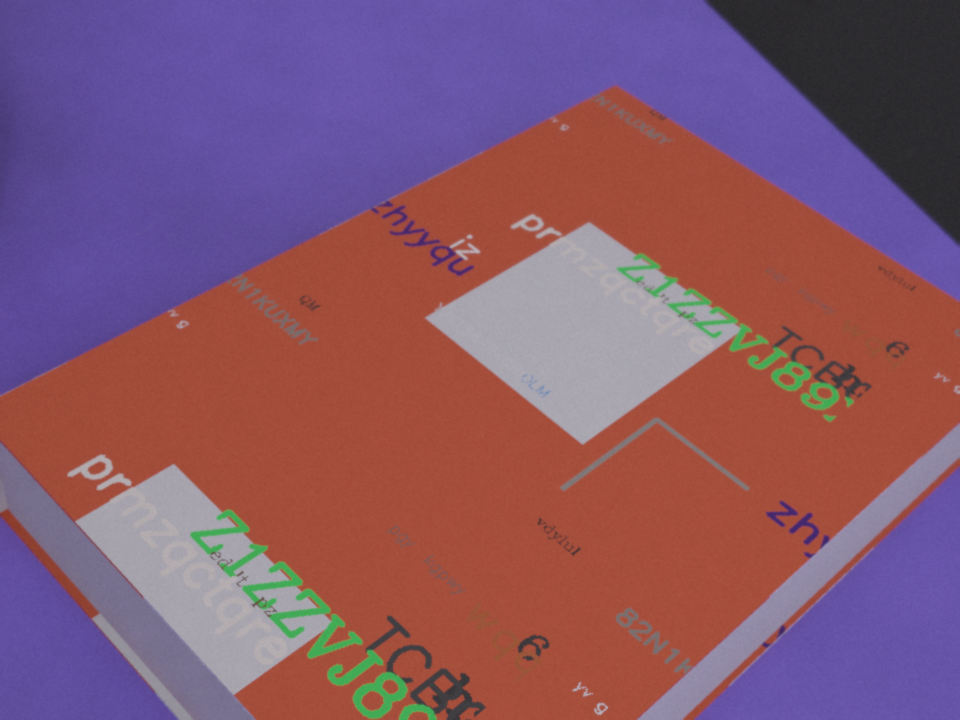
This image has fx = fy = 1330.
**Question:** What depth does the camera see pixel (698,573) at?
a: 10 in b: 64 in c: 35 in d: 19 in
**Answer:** a

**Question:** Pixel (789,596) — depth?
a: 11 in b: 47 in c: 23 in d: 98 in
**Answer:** a

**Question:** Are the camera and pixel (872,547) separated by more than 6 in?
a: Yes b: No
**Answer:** a

